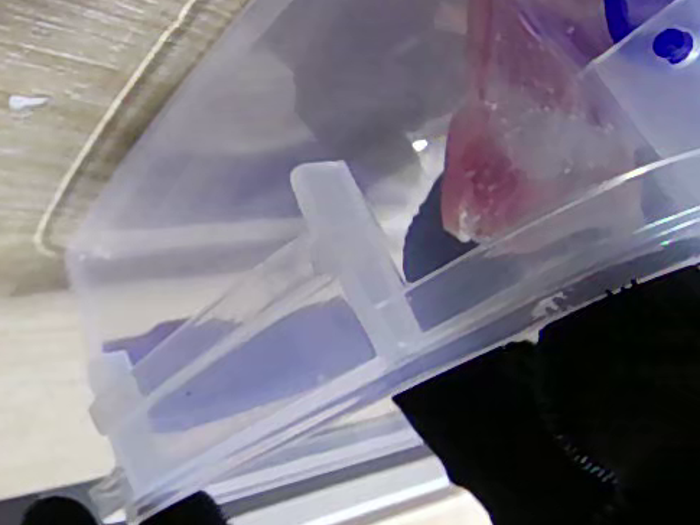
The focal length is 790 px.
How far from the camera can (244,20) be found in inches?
5.42

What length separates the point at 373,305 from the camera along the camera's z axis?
8.8 cm

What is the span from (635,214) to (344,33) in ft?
0.221

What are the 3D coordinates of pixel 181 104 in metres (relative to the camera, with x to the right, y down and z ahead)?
(-0.030, -0.029, 0.143)

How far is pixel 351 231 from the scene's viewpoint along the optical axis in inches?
3.63

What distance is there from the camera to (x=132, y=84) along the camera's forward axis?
0.464 feet

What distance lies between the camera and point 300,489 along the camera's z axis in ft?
2.391

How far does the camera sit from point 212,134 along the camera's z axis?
5.34 inches

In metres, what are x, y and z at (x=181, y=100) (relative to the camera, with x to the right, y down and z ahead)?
(-0.030, -0.030, 0.143)

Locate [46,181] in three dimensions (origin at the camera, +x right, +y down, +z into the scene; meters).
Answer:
(-0.061, -0.017, 0.155)

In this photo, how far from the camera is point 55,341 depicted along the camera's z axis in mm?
245

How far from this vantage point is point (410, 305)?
86mm

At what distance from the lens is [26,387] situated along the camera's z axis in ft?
0.910
